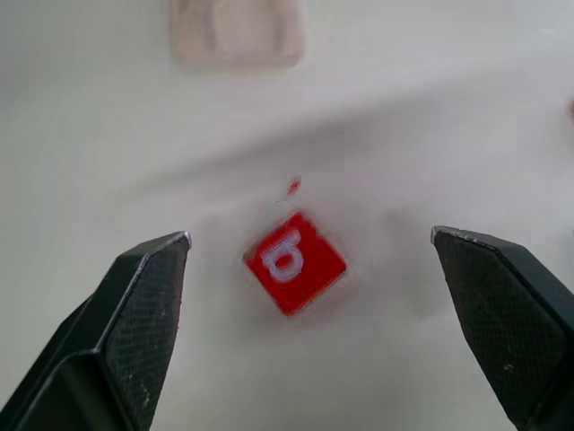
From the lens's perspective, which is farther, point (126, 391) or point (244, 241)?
point (244, 241)

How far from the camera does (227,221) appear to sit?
0.454ft

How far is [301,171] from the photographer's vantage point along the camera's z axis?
0.149 metres

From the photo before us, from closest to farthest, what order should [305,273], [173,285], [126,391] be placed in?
[126,391] → [173,285] → [305,273]

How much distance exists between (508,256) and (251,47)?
0.468 feet

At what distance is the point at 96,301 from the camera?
6.4cm

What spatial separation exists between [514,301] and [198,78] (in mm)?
147

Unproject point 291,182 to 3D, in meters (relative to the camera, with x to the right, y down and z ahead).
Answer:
(0.004, -0.014, 0.147)

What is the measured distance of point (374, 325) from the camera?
122mm

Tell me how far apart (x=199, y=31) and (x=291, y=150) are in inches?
2.90

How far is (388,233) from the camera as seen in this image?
0.138m

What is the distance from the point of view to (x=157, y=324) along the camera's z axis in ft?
0.249

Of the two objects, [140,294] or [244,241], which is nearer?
[140,294]

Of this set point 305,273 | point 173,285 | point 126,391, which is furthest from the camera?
point 305,273

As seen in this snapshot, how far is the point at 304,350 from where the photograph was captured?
11.8 cm

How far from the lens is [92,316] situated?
0.061 m

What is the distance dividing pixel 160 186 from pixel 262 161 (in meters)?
0.043

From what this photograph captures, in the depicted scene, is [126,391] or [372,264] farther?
[372,264]

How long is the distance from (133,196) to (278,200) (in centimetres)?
5.9

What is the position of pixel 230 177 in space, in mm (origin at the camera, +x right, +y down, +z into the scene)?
(-21, -16, 146)

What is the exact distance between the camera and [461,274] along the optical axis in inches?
3.45

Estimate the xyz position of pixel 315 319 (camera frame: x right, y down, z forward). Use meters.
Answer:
(0.011, 0.036, 0.124)
